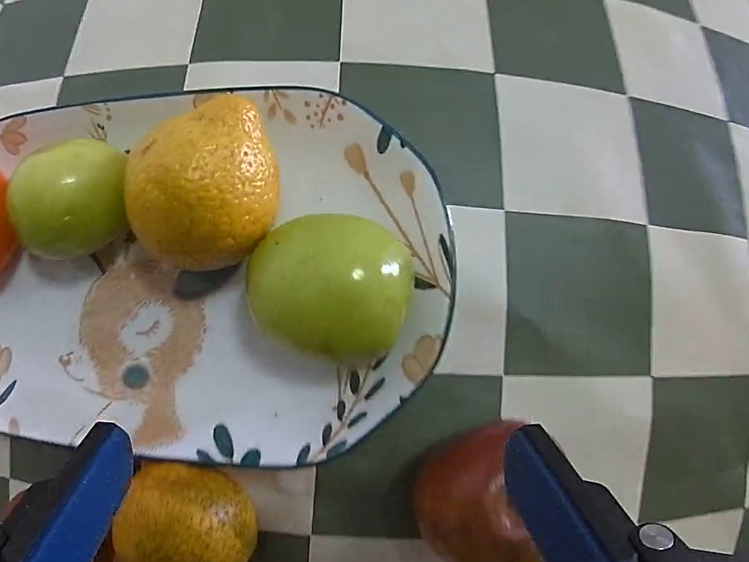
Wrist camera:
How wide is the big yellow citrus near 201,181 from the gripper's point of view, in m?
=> 0.058 metres
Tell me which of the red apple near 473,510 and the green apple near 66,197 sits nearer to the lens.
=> The red apple
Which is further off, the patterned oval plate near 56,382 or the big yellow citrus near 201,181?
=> The patterned oval plate
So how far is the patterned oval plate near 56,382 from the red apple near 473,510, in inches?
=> 7.3 inches
